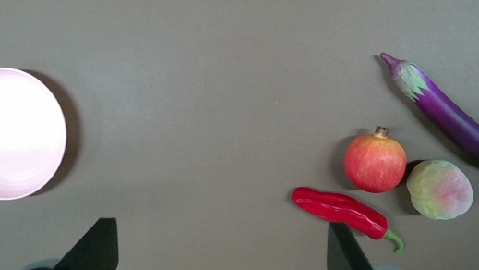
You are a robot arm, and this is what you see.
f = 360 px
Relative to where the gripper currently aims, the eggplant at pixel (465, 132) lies thirty centimetres right and zero centimetres up.
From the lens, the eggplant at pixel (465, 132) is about forty-six centimetres away.
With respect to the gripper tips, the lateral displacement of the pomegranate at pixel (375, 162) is seventeen centimetres right.
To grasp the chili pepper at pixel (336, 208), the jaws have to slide right.
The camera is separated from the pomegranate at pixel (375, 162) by forty-five centimetres.
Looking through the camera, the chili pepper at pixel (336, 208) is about forty-nine centimetres away.
